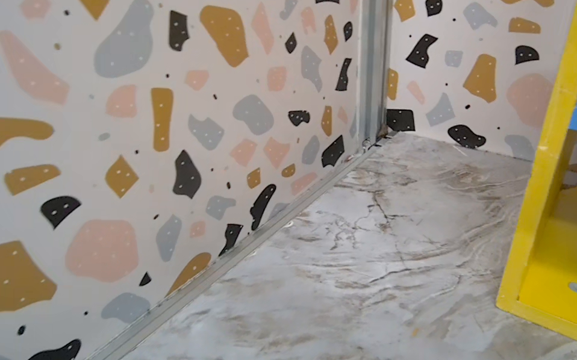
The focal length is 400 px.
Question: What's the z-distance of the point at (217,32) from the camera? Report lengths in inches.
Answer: Depth: 14.7 in.

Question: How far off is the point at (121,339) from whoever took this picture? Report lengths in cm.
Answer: Somewhere near 35.3 cm.

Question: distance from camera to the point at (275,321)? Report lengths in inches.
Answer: It's 11.4 in away.

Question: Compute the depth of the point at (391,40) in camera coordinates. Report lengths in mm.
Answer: Somewhere near 557 mm.

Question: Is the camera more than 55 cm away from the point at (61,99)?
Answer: no

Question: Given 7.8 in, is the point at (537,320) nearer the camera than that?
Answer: no

